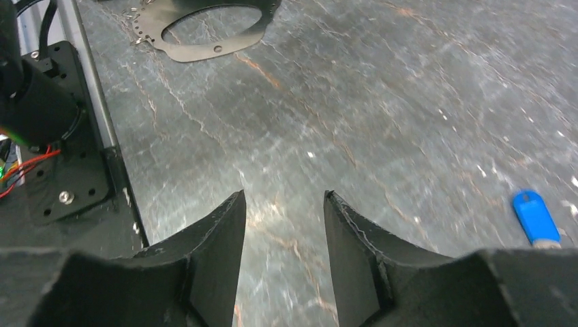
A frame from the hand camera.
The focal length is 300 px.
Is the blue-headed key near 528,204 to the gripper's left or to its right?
right
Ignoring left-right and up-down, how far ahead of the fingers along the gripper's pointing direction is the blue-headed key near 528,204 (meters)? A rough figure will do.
Around 0.04m forward.
